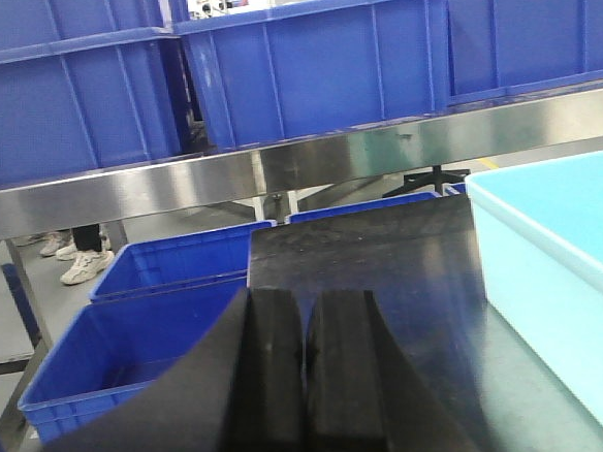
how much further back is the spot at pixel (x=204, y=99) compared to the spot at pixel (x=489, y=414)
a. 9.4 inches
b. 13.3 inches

b.

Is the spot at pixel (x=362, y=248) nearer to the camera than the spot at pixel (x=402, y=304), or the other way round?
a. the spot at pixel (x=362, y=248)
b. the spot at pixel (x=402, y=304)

b.

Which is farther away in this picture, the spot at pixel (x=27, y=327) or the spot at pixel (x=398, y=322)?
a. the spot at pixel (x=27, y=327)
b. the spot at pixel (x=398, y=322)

a.

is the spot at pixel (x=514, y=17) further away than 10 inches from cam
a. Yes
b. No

a.

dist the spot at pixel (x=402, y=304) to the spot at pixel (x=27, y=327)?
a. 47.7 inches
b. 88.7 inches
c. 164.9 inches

a.

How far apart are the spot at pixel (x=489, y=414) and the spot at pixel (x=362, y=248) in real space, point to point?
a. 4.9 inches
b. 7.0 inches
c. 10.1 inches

c.

